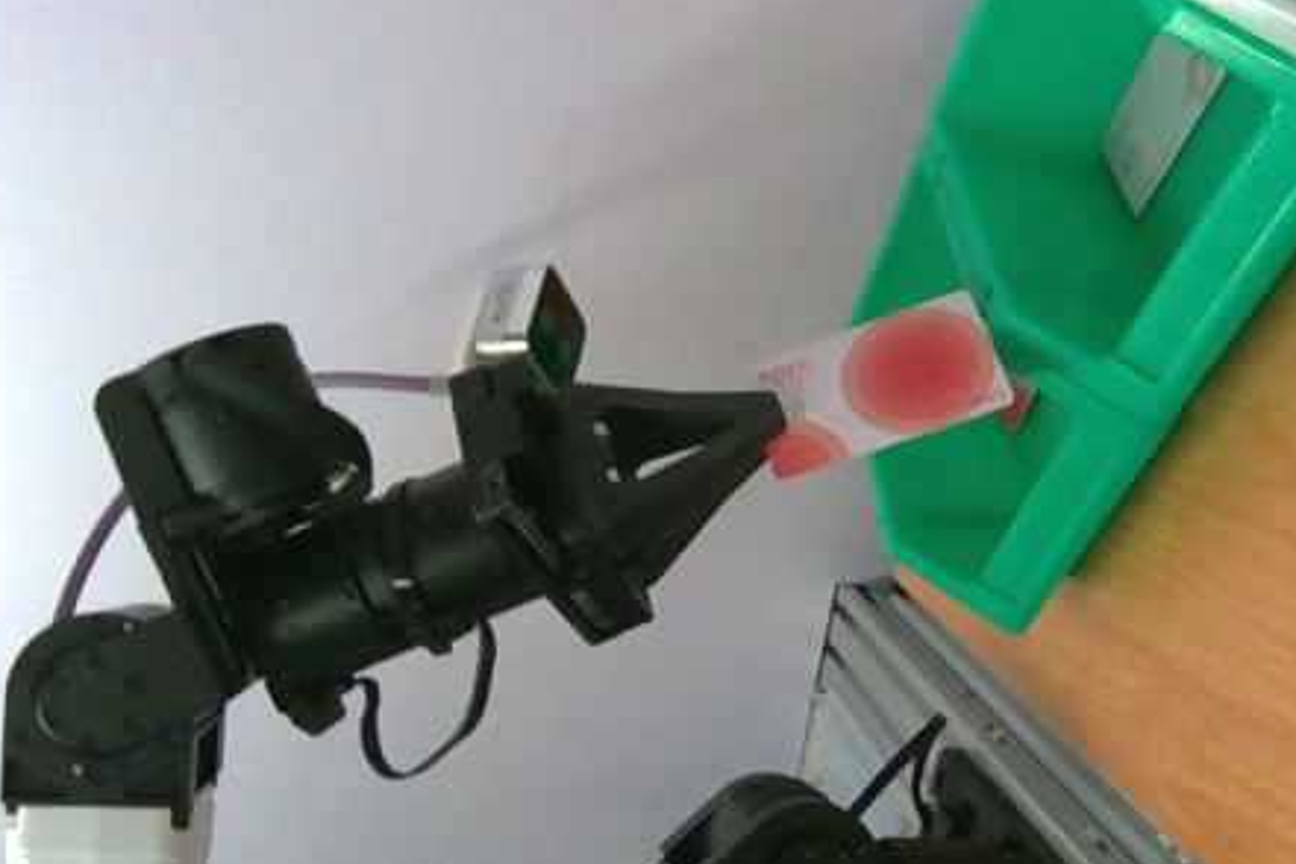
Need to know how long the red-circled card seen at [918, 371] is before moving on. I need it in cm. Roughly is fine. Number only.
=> 7
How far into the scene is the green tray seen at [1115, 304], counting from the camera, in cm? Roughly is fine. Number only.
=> 42
